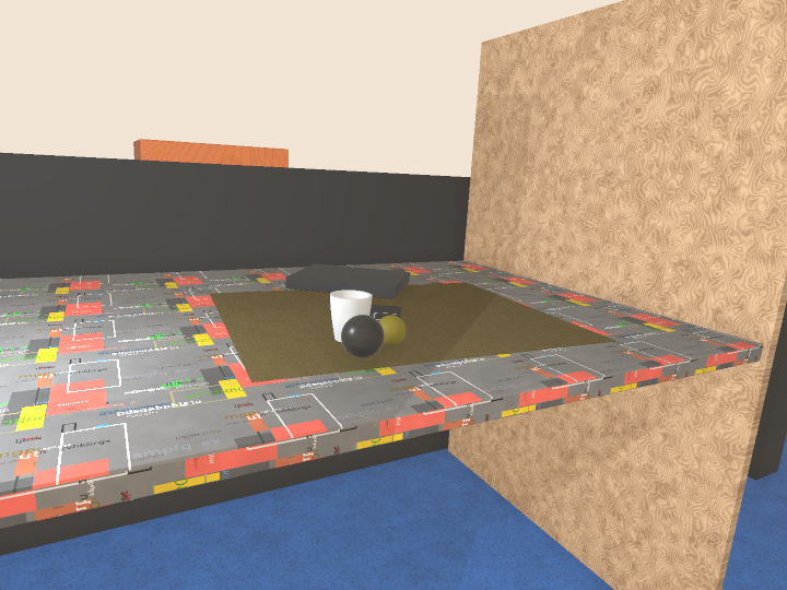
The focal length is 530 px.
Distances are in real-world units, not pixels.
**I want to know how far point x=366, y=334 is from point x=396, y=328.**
7.4 centimetres

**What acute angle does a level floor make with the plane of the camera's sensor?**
77 degrees

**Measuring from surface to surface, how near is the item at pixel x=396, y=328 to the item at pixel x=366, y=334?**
1.8 centimetres

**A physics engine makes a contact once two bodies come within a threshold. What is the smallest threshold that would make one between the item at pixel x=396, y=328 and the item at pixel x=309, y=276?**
25.9 centimetres

